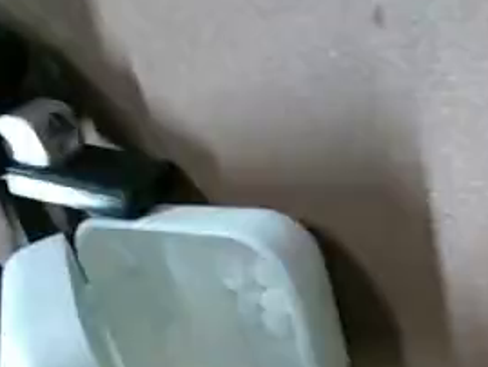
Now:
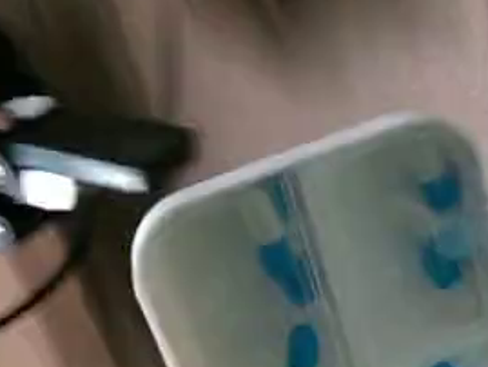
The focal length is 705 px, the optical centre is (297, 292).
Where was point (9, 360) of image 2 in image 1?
out of view
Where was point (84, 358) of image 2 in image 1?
out of view
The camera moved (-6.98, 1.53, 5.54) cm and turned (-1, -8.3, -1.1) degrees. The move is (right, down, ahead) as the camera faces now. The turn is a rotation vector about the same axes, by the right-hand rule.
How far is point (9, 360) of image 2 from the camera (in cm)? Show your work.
In image 1: out of view, so can't triangulate
Depth by eye ≈ 67.7 cm
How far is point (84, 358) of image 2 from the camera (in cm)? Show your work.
In image 1: out of view, so can't triangulate
Depth by eye ≈ 49.3 cm
